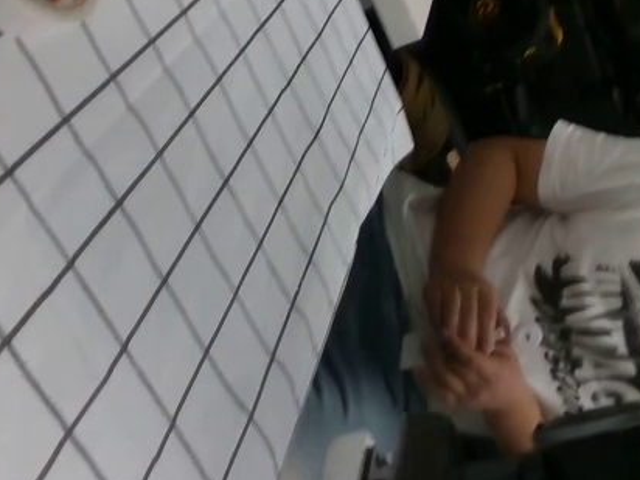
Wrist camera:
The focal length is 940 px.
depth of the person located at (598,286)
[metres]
0.875 meters.
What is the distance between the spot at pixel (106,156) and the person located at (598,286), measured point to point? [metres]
approx 0.593 meters
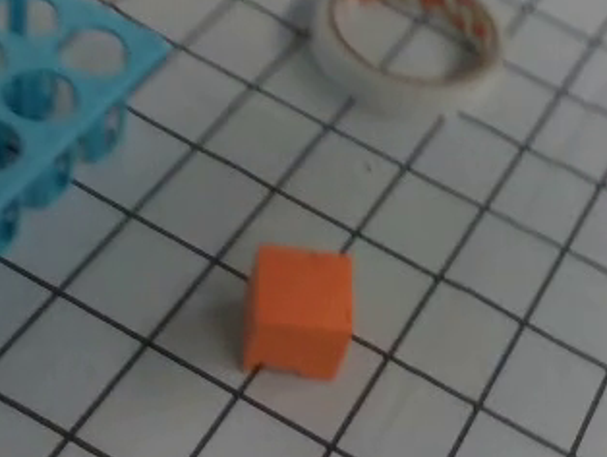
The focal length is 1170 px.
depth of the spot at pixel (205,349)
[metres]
0.443 meters.
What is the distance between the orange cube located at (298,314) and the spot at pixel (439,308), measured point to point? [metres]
approx 0.085 meters
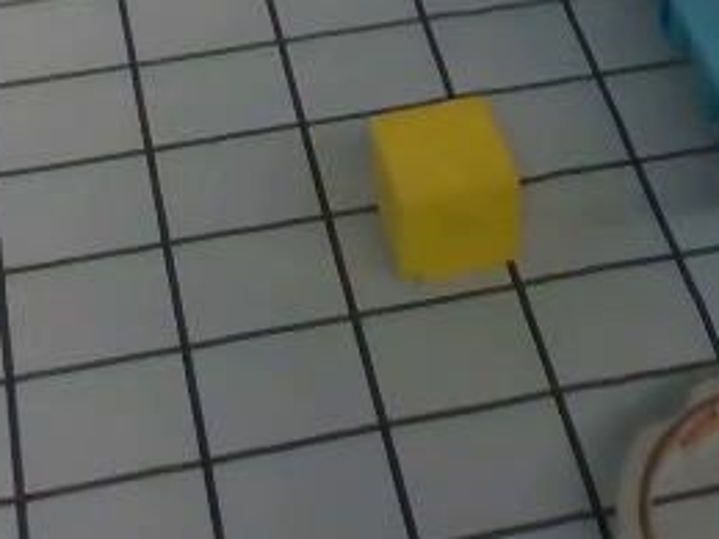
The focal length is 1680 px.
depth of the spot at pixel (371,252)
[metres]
0.508 meters.
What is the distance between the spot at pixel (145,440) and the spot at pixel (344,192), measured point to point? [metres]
approx 0.109 meters
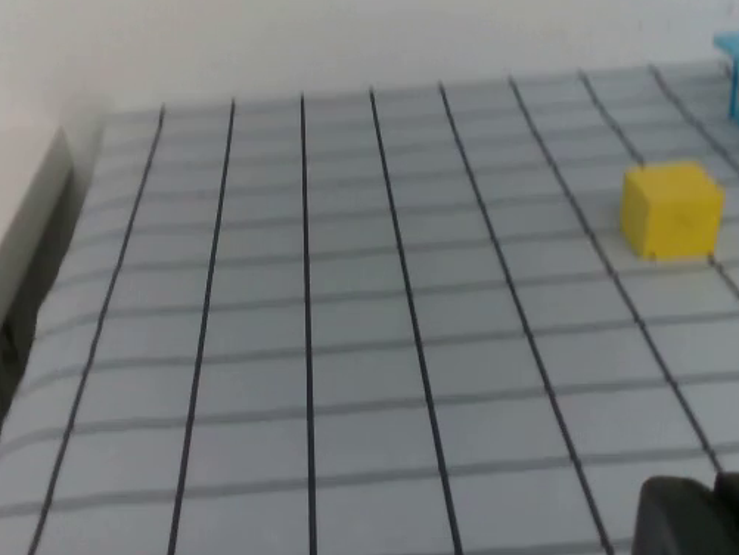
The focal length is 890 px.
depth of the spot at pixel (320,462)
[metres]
0.337 meters.
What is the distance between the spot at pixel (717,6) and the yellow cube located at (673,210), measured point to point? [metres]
approx 0.285 meters
